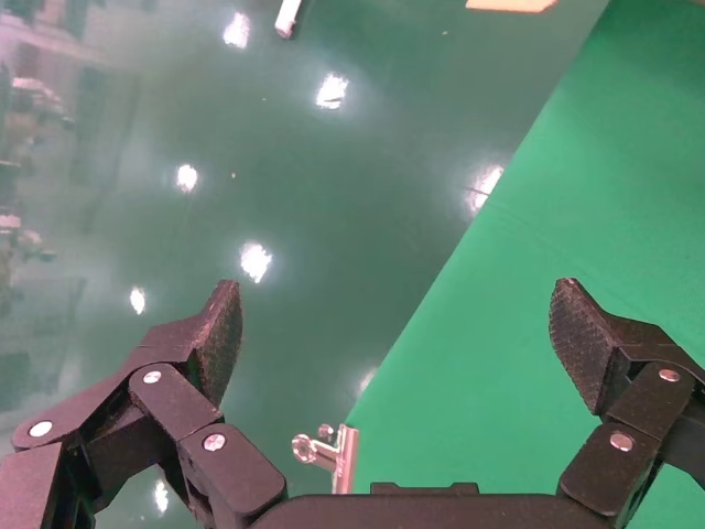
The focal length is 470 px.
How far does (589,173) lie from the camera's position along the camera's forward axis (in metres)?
0.366

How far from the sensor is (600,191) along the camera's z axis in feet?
1.183

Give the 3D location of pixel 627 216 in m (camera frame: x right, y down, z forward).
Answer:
(0.203, -0.036, 0.348)

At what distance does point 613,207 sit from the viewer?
1.164ft

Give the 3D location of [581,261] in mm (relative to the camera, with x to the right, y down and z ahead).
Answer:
(179, -2, 367)

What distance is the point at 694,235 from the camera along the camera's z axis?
0.322 m

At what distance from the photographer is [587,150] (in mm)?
368

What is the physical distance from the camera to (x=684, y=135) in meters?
0.327

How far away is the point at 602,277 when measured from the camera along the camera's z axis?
0.356 m

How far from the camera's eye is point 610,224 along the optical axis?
1.165ft

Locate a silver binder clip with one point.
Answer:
(329, 454)
